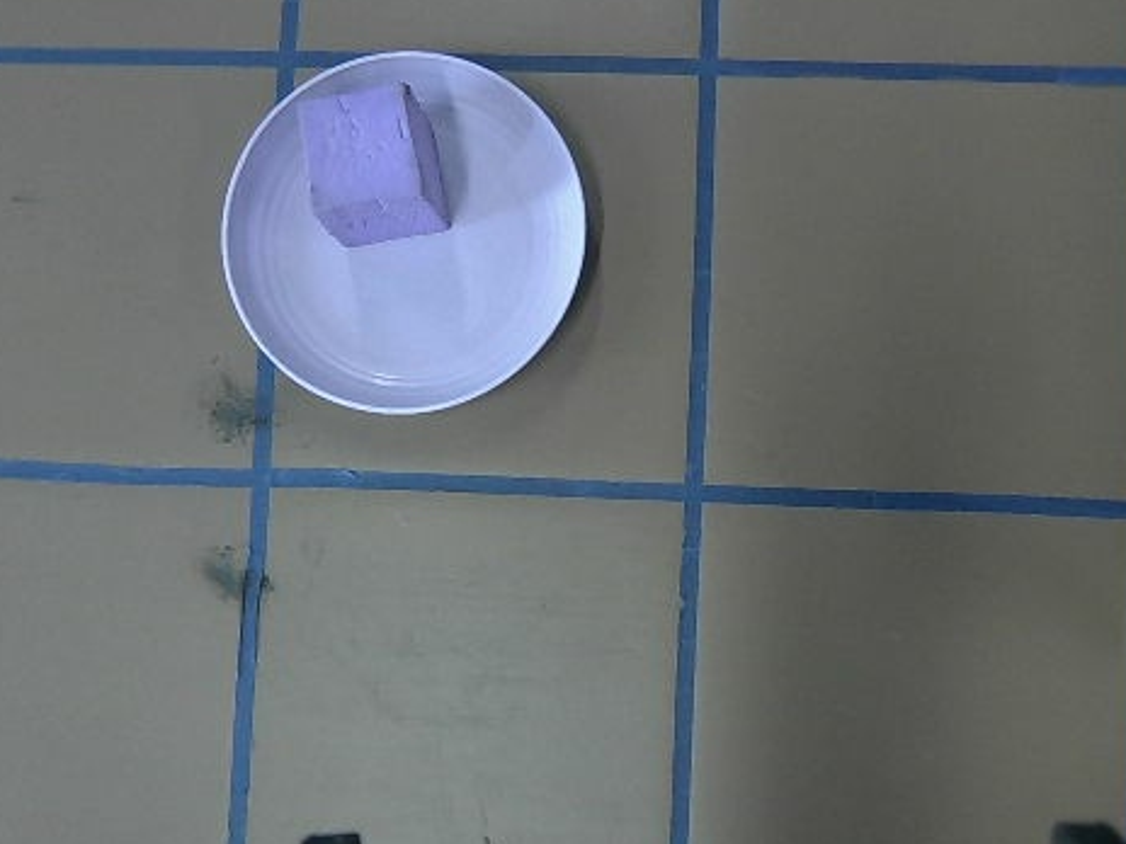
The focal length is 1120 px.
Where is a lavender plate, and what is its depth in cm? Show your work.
Pixel: (486, 343)
Edge pixels: (222, 232), (586, 232)
Size in the image = 586 − 222 = 364 px
Actual size ≈ 19.8 cm
Depth = focal length × actual size / size in the image = 1120 × 19.8 / 364 = 60.9 cm
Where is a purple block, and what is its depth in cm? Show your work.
Pixel: (367, 163)
Edge pixels: (358, 85), (387, 240)
Size in the image = √((387 − 358)² + (240 − 85)²) = 158 px
Actual size ≈ 8.2 cm
Depth = focal length × actual size / size in the image = 1120 × 8.2 / 158 = 58.1 cm
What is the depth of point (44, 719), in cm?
62.2
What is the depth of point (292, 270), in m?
0.626
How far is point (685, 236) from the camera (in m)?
0.623
